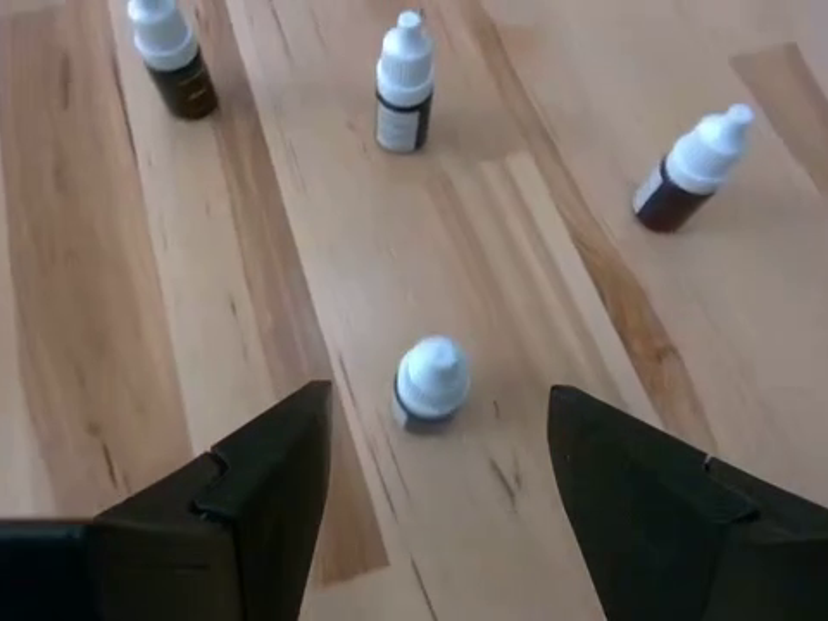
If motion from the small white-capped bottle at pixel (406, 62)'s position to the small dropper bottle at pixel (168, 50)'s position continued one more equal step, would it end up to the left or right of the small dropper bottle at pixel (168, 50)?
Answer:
Left.
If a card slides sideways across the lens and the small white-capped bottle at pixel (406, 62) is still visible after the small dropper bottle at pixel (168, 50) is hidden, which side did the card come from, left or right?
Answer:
Left.
